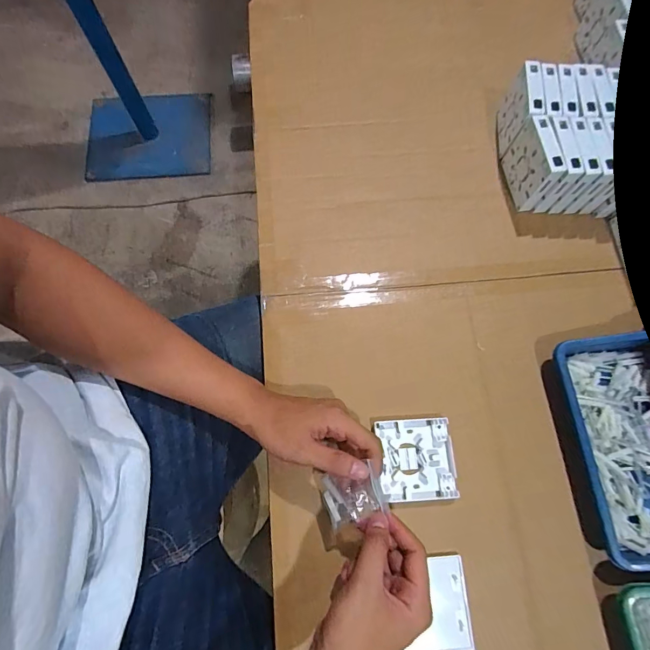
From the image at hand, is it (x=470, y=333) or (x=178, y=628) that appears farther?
(x=470, y=333)

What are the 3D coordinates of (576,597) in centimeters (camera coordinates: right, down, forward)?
(25.7, 27.9, 39.3)

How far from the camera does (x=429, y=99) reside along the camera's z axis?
1.982 feet

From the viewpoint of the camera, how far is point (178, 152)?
1432 millimetres

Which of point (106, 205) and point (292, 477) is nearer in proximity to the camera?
point (292, 477)

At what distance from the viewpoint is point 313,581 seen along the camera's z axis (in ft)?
1.314

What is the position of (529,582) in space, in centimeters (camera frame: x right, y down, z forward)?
(21.9, 27.7, 41.2)

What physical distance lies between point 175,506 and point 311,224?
37.5 cm

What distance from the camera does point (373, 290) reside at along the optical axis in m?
0.508

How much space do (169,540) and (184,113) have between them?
5.233 feet

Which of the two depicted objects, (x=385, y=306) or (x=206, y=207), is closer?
(x=385, y=306)

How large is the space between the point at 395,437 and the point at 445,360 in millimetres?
115

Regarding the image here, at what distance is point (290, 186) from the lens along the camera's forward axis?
0.545 m

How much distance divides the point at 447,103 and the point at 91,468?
26.43 inches

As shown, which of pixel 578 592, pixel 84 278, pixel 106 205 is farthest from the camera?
pixel 106 205

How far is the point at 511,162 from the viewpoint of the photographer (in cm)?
54.5

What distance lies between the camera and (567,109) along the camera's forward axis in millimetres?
493

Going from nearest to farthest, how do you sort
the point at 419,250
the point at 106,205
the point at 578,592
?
the point at 578,592, the point at 419,250, the point at 106,205

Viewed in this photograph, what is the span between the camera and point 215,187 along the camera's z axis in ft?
4.568

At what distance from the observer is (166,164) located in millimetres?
1402

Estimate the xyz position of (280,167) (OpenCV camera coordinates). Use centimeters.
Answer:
(-6.4, -22.6, 55.4)

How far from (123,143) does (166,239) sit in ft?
1.396

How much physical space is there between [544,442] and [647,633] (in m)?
0.194
